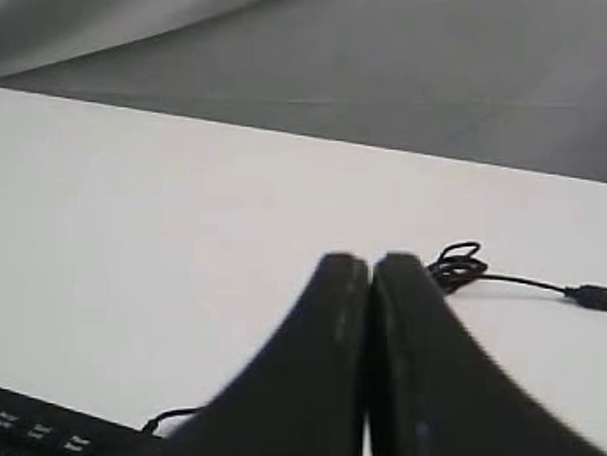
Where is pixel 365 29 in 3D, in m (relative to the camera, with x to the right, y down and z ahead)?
(0.073, -0.236, 1.012)

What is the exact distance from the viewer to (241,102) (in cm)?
111.1

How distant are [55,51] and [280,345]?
1.134 m

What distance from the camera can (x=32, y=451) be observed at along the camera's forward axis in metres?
0.389

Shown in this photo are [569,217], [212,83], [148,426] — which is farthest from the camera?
[212,83]

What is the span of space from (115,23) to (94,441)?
80.8 cm

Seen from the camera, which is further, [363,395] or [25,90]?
[25,90]

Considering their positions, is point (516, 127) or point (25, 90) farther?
point (25, 90)

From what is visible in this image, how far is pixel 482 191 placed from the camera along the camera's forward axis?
62.9 cm

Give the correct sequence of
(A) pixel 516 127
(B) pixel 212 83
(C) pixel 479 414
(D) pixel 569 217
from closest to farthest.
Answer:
(C) pixel 479 414, (D) pixel 569 217, (A) pixel 516 127, (B) pixel 212 83

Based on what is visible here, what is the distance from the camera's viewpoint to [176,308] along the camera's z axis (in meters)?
0.507

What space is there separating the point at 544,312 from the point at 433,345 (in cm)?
43.1

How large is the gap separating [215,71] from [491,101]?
35.2cm

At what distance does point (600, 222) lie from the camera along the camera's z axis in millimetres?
590

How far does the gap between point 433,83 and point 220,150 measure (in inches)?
15.99

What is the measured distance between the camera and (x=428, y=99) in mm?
1030

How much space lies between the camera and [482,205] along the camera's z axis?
2.003 feet

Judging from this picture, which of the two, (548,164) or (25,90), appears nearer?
(548,164)

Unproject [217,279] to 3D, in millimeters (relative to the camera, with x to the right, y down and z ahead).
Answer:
(-51, 30, 534)

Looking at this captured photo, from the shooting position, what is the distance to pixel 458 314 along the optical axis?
19.71 inches

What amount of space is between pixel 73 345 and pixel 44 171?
221mm

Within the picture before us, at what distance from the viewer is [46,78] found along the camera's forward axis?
1.172m

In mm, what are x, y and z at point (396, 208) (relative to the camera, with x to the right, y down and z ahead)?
(65, -13, 607)
